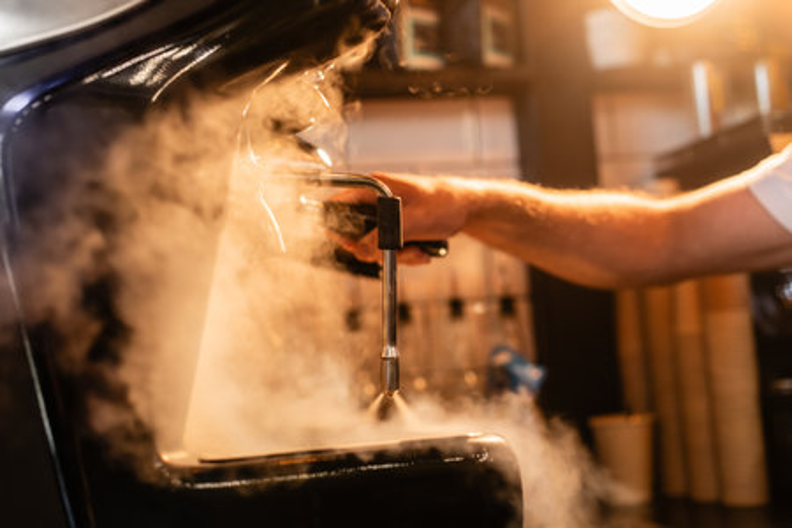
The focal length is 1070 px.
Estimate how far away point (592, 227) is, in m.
1.406
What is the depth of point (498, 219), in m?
1.328
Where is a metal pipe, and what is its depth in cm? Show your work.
Position in the image: (386, 275)
Endpoints: (344, 173), (398, 389)
Size in pixels = sqrt((398 - 344)^2 + (389 - 173)^2) = 223 px
Real size: about 18.1 cm
Depth = focal length * real size / size in pixels = 1070 * 18.1 / 223 = 86.8 cm
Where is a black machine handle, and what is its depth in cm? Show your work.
Position in the image: (368, 220)
Endpoints: (322, 208), (447, 250)
Size in pixels = sqrt((447 - 322)^2 + (250 - 208)^2) = 132 px
Real size: about 11.9 cm
Depth = focal length * real size / size in pixels = 1070 * 11.9 / 132 = 96.5 cm
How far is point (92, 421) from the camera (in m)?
0.805
